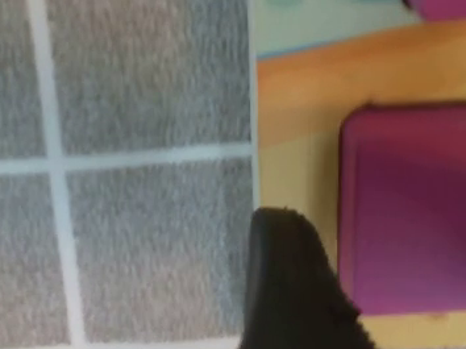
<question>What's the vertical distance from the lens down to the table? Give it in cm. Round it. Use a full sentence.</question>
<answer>The camera is 12 centimeters above the table.</answer>
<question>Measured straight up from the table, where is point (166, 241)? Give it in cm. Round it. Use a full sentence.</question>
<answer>Point (166, 241) is 0 centimeters above the table.</answer>
